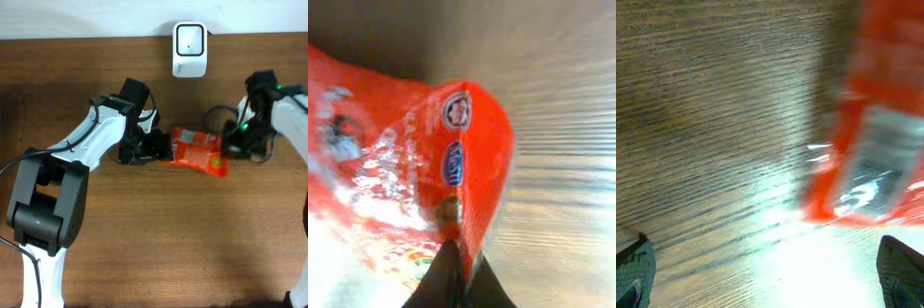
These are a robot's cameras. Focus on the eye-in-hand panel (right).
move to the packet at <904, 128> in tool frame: right: 5.9 cm, then up: 3.0 cm, then forward: 4.0 cm
